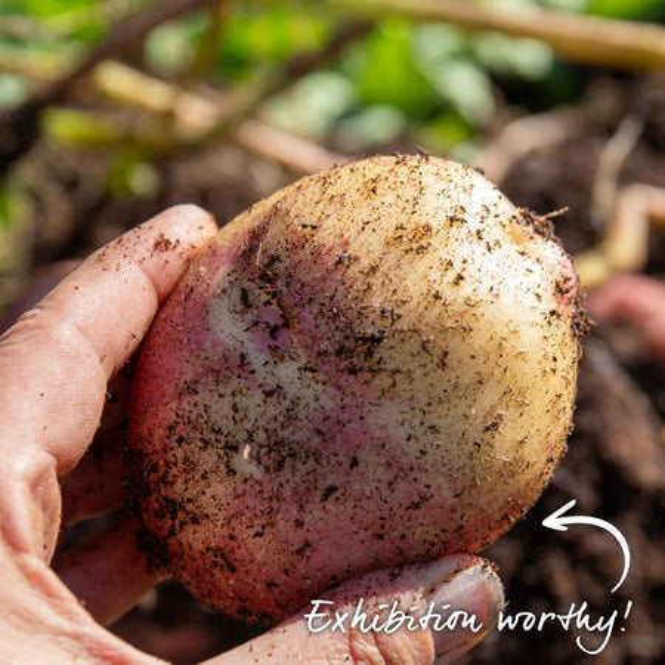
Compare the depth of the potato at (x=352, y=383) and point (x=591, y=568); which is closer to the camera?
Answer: the potato at (x=352, y=383)
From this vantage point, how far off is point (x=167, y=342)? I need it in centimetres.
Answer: about 25.3 cm
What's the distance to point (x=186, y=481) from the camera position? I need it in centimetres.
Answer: about 24.8 cm
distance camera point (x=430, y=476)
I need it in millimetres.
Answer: about 239 mm
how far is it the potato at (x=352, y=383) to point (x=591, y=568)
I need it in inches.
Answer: about 5.9 in
